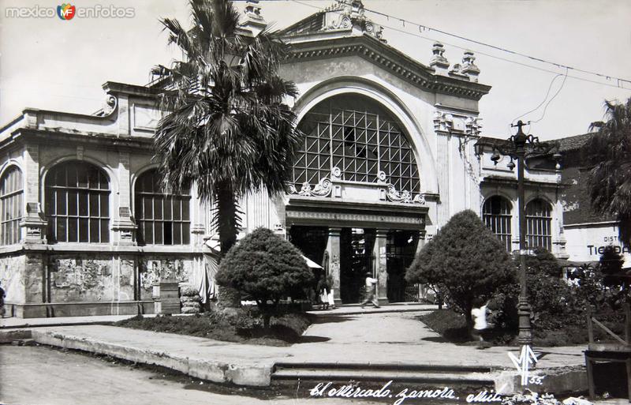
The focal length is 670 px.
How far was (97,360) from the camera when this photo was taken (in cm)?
1372

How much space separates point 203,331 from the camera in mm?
16766

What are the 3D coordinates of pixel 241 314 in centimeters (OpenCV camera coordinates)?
(-190, 289, 1741)

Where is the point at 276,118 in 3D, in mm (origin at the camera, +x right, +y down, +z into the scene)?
(-1095, -2345, 18906)

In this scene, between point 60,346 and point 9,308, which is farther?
point 9,308

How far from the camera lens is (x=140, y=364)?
12.8 m

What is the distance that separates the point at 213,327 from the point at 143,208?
34.3ft

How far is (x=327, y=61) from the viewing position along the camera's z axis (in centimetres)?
3178

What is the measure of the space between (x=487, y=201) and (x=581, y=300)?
62.3ft

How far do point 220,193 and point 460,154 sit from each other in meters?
19.8

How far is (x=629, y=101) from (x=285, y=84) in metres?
12.7

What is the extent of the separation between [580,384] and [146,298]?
1790 cm

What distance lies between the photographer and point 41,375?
11.7m

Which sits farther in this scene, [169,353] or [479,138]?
[479,138]

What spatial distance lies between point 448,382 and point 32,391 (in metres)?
6.45

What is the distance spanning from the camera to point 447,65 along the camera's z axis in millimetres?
36125

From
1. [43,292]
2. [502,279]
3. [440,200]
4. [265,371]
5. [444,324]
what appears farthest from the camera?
[440,200]

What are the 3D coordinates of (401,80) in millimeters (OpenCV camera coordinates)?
(4395, -6238, 34625)

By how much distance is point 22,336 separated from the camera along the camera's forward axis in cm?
1705

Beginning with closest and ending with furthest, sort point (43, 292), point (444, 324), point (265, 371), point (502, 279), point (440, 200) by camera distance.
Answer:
1. point (265, 371)
2. point (502, 279)
3. point (444, 324)
4. point (43, 292)
5. point (440, 200)

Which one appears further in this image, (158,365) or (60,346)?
(60,346)

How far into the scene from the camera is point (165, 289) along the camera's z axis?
915 inches

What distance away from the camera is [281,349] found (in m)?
14.1
